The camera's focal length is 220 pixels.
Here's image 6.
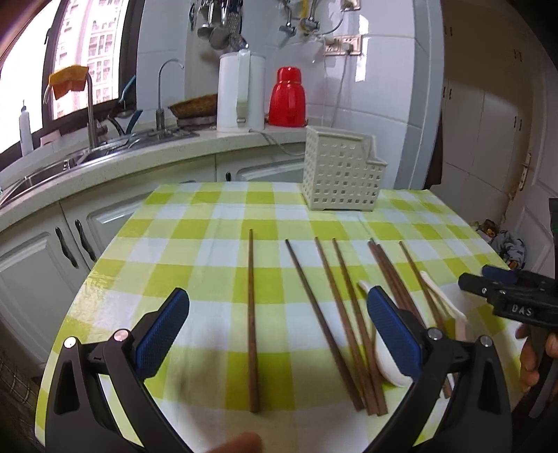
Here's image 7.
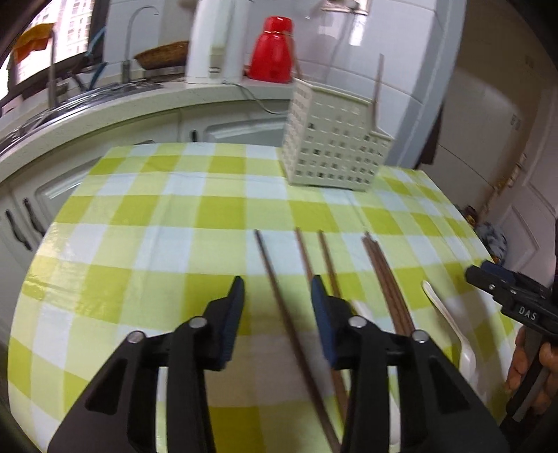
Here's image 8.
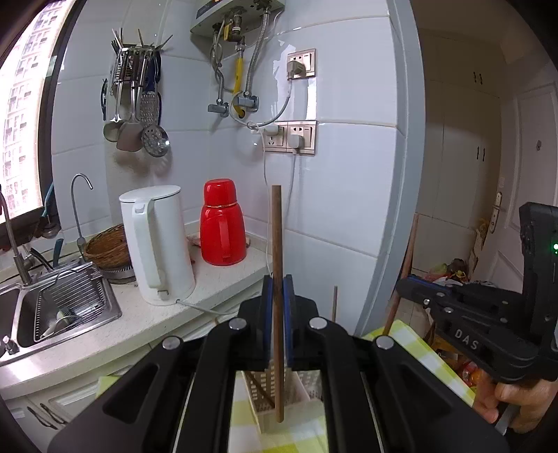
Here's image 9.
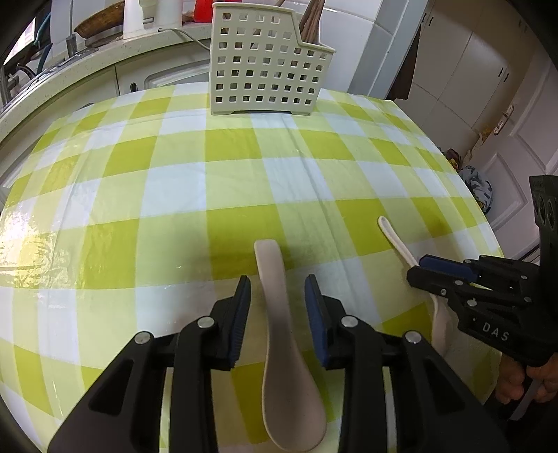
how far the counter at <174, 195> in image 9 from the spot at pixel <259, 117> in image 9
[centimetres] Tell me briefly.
Just about 15.5 cm.
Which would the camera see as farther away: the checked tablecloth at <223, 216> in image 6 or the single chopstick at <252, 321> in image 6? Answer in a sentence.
The farther one is the checked tablecloth.
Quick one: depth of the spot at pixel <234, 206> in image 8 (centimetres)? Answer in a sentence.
The depth is 57.8 cm.
